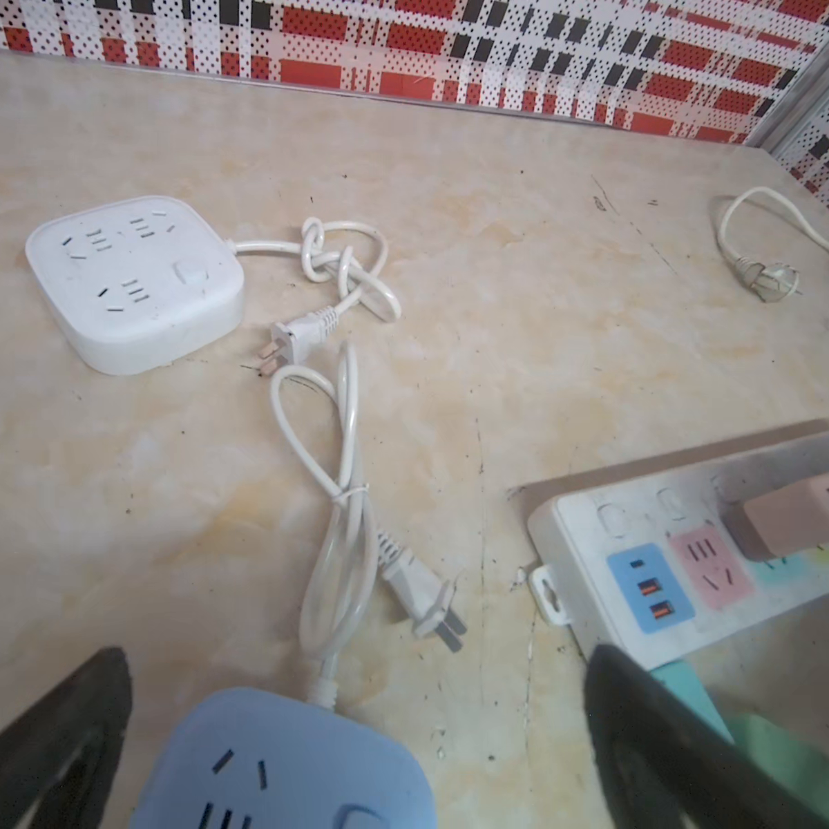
### What about the blue socket block at (658,599), within 8.6 cm of the jaw tips? (yes/no)
No

